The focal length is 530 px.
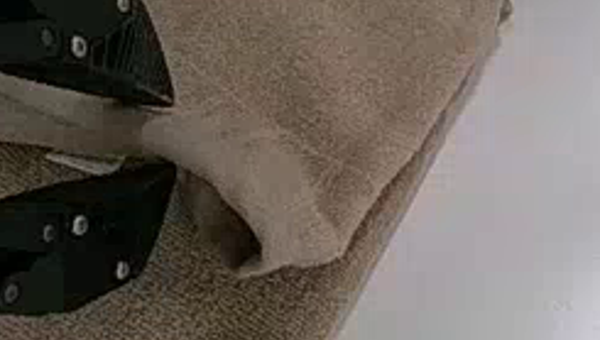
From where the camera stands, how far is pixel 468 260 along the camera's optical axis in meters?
0.248

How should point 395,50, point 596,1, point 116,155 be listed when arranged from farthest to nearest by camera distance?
point 596,1
point 395,50
point 116,155

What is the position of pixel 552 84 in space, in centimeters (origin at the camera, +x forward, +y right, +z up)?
(32.4, 16.3, 5.5)

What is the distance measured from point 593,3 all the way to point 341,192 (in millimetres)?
293

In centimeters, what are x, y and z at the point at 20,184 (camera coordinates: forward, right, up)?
(21.1, -10.4, -0.5)

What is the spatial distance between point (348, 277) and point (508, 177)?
0.370 ft

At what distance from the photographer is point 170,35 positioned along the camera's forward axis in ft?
0.819

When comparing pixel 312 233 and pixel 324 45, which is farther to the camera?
pixel 324 45

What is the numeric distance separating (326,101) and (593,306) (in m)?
0.168

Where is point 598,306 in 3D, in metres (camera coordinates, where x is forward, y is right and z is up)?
(0.257, 0.150, -0.069)

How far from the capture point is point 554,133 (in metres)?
0.304

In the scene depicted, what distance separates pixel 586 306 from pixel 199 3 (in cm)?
24.3

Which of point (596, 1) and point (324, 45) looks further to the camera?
point (596, 1)

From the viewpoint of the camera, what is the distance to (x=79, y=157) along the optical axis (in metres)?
0.219

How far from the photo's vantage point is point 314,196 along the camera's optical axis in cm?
22.9

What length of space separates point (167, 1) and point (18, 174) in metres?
0.104

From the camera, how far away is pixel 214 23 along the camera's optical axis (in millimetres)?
259

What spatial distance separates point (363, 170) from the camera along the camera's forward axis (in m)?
0.242

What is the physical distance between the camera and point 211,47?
25.3 centimetres

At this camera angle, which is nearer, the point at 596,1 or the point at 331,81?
the point at 331,81

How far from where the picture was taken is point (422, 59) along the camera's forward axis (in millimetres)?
285

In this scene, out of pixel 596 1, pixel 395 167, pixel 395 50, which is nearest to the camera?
pixel 395 167
